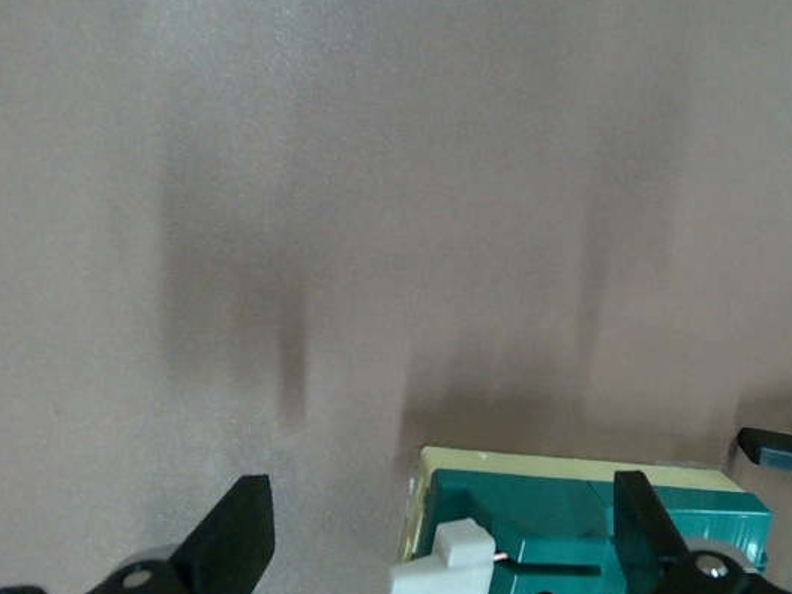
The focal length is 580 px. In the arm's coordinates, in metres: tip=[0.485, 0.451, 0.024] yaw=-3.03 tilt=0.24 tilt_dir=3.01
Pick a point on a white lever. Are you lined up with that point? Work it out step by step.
White lever: pixel (441, 575)
Spot straight below the gripper: (436, 461)
Error right in the image ≈ -0.004 m
Error up in the image ≈ -0.013 m
Image right, in the arm's axes = (cos(yaw), sin(yaw)) = (cos(-3.03), sin(-3.03)) = (-0.994, -0.111)
Image up, in the arm's axes = (-sin(yaw), cos(yaw)) = (0.111, -0.994)
Move = error right × image right + error up × image up = -0.004 × (-0.994, -0.111) + (-0.013) × (0.111, -0.994) = (0.003, 0.013) m
Target = tip + move = (0.485, 0.451) + (0.003, 0.013) = (0.488, 0.464) m
Distance to move = √(0.003² + 0.013²) = 0.013 m
Lined up (within 0.02 m)? 0.013 < 0.02, so yes
